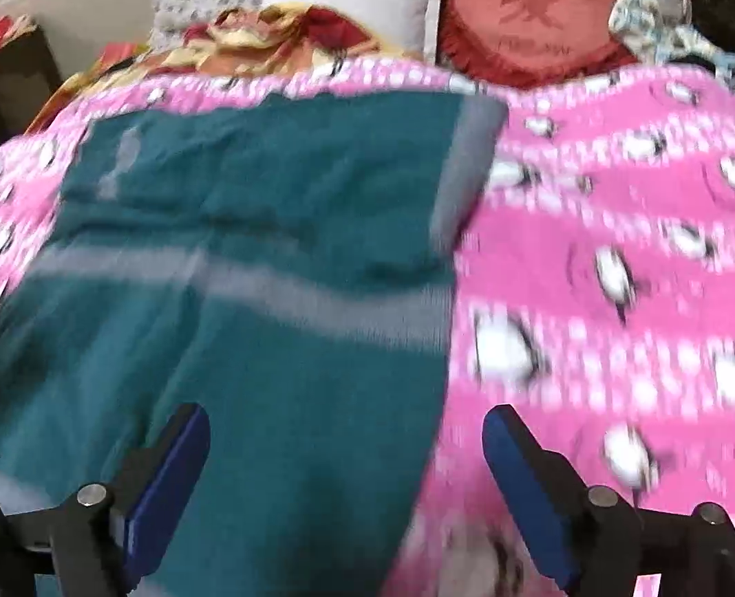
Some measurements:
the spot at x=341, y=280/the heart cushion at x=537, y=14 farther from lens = the heart cushion at x=537, y=14
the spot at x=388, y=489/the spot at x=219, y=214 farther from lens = the spot at x=219, y=214
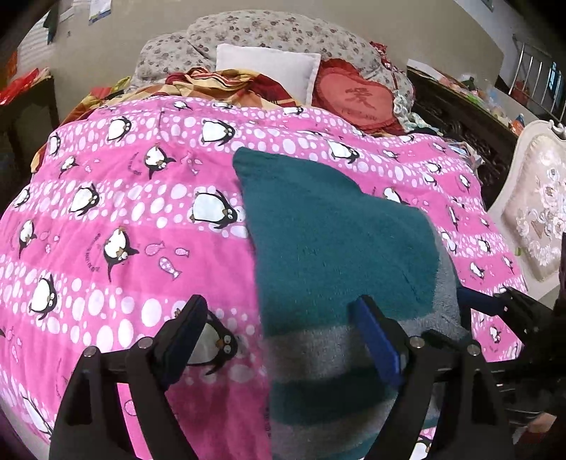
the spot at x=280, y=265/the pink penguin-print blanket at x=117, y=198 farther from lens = the pink penguin-print blanket at x=117, y=198
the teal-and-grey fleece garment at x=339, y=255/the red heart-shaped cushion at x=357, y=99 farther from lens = the red heart-shaped cushion
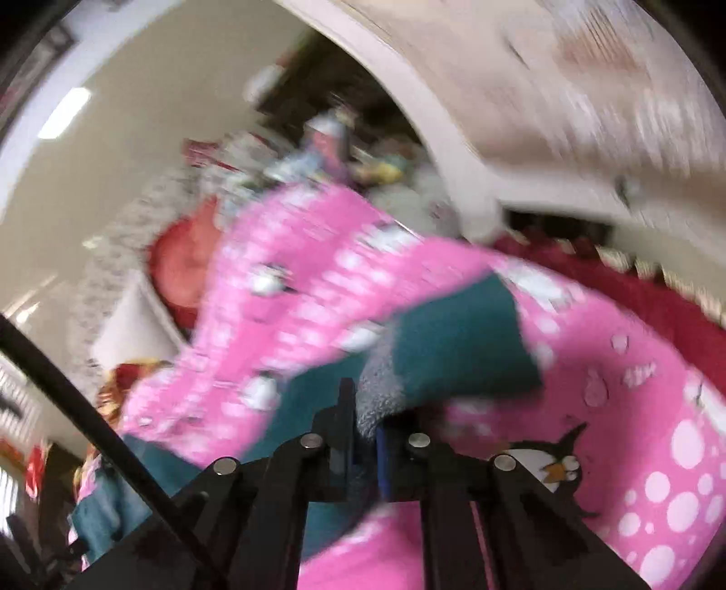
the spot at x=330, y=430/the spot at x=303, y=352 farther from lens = the spot at x=303, y=352
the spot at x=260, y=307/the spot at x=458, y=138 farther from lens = the spot at x=260, y=307
